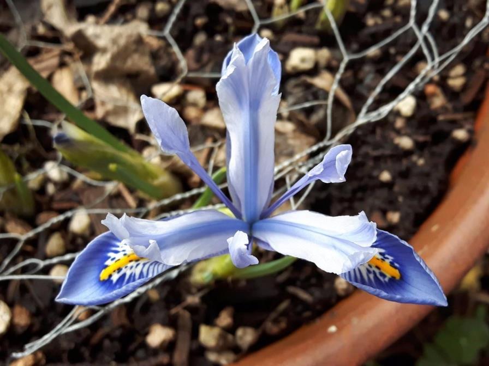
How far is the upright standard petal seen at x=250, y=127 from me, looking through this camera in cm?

roughly 14.1 centimetres

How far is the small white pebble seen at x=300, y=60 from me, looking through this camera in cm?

roughly 19.7 centimetres

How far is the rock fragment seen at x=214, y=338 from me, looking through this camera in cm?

roughly 17.2 centimetres

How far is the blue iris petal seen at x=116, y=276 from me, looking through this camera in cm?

roughly 13.7 centimetres

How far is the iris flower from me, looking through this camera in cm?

roughly 14.7 centimetres

